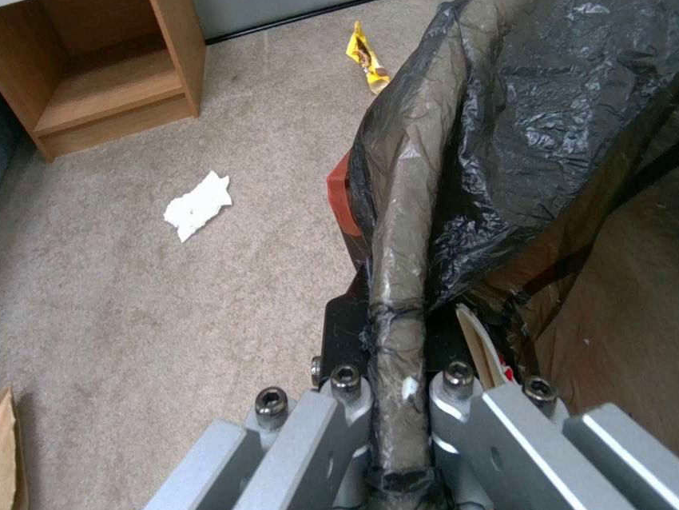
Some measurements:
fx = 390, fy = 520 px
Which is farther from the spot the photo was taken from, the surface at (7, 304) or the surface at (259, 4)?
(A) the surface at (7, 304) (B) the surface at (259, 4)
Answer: (B) the surface at (259, 4)
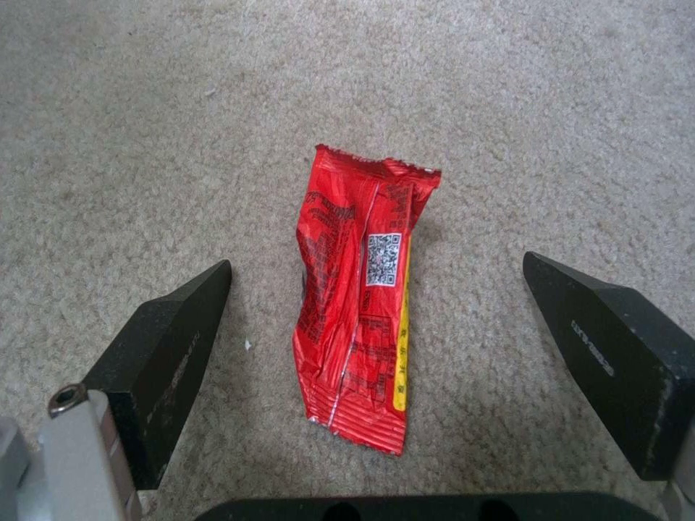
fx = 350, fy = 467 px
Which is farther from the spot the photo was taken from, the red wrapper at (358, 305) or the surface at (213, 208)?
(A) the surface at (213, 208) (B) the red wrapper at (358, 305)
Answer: (A) the surface at (213, 208)
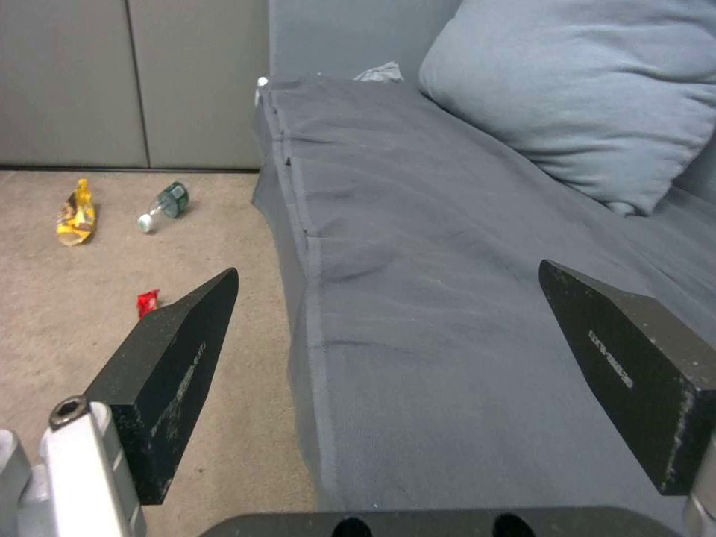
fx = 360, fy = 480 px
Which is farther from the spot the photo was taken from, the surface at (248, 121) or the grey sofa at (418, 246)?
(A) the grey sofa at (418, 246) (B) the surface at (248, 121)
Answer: (B) the surface at (248, 121)
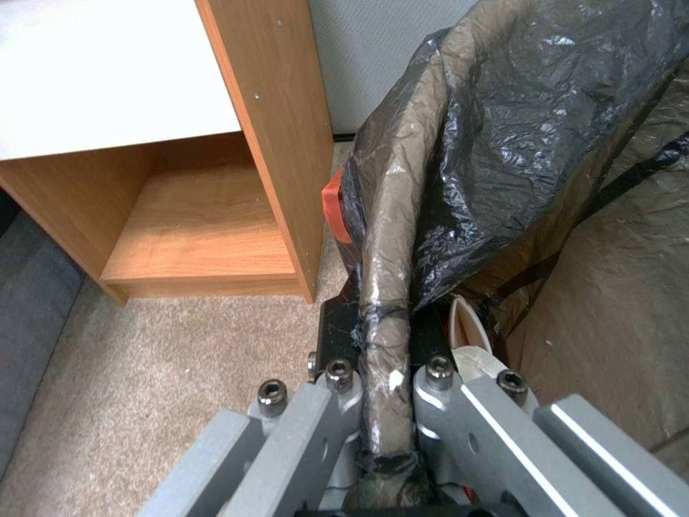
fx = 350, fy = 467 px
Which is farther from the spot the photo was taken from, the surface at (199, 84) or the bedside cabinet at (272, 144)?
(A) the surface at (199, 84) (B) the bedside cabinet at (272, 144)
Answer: (B) the bedside cabinet at (272, 144)
